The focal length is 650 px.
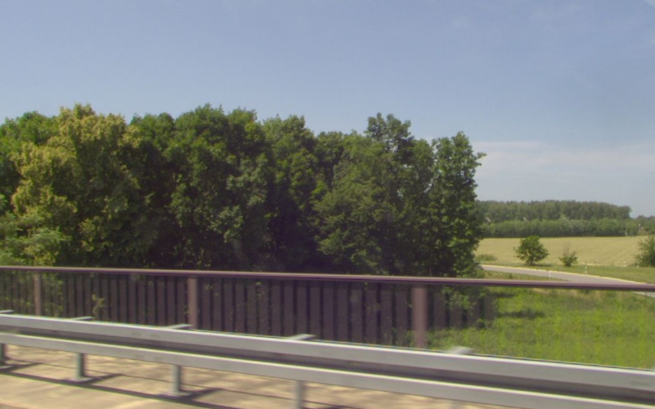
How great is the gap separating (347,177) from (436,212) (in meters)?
10.6

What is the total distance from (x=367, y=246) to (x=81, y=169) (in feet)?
59.1

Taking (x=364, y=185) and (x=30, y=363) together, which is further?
(x=364, y=185)

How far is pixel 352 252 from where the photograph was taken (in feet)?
133

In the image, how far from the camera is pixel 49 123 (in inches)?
1637

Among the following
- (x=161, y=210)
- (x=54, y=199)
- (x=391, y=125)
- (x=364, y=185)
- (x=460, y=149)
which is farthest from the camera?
(x=460, y=149)

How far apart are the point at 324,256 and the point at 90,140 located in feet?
50.2

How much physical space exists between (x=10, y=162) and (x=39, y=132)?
4.88 meters

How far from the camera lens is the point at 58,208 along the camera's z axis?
3334 centimetres

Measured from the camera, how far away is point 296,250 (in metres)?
42.0

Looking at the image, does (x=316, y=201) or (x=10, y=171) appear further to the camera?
(x=316, y=201)

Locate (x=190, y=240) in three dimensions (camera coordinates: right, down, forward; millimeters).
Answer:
(-7500, 1890, 35516)

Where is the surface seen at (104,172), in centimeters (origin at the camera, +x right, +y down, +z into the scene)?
(-1192, -164, 3483)

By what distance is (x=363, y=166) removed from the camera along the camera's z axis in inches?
1977

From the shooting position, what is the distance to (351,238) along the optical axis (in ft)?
134

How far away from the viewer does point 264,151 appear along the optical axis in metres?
40.3

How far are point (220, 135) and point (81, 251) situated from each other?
9.62m

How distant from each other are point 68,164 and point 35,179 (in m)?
2.48

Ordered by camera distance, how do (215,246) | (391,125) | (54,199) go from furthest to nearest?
1. (391,125)
2. (215,246)
3. (54,199)

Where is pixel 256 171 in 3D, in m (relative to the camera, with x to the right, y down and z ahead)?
(-4.09, -1.80, 37.29)

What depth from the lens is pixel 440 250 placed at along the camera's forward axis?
186ft

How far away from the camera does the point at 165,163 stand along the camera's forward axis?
3640 centimetres

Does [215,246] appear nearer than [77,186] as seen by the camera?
No
